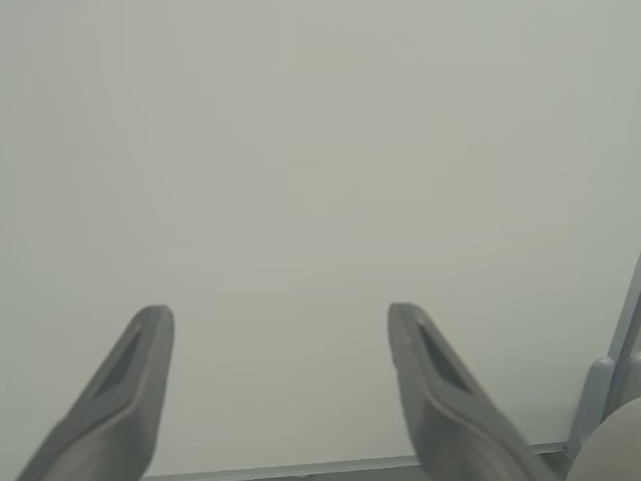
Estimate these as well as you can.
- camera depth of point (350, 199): 68 centimeters.
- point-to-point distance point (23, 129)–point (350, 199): 38 centimeters.
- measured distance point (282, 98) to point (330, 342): 33 centimeters.
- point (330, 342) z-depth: 74 centimeters.
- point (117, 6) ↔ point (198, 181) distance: 20 centimeters.
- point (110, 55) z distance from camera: 56 centimeters.
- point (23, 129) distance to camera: 55 centimeters.
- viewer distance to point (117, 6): 54 centimeters.
